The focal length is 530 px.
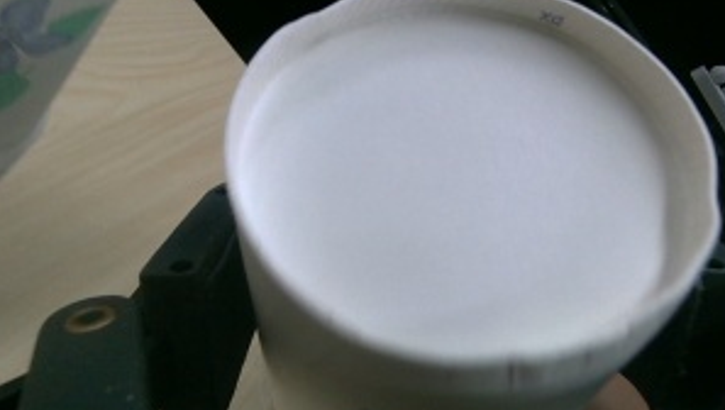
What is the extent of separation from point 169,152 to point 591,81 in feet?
1.068

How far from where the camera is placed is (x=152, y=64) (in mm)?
398

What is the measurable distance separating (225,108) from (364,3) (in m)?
0.390

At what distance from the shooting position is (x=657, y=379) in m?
0.076

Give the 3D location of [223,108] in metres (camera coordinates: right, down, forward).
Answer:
(-0.117, -0.082, 0.446)

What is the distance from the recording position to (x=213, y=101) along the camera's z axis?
43.8 cm

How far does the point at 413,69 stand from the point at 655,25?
3.335 ft

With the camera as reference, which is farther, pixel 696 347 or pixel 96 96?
pixel 96 96

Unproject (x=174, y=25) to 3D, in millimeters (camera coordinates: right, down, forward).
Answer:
(-164, -157, 457)

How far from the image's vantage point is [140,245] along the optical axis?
294mm

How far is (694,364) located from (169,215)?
0.983ft

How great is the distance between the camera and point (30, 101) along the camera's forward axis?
12.6cm

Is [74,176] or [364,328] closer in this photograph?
[364,328]

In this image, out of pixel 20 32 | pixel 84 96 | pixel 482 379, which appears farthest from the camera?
pixel 84 96

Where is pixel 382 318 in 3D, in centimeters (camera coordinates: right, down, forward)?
(0.2, 1.3, 6.1)

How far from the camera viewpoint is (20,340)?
0.711ft

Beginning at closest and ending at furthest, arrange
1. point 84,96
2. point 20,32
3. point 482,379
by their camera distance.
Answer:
point 482,379, point 20,32, point 84,96

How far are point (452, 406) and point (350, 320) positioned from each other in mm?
17

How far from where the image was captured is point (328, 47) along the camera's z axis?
0.079 m

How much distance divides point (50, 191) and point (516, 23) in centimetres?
25.8

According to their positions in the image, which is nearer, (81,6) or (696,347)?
(696,347)

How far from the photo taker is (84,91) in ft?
1.064

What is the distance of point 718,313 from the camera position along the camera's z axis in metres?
0.070
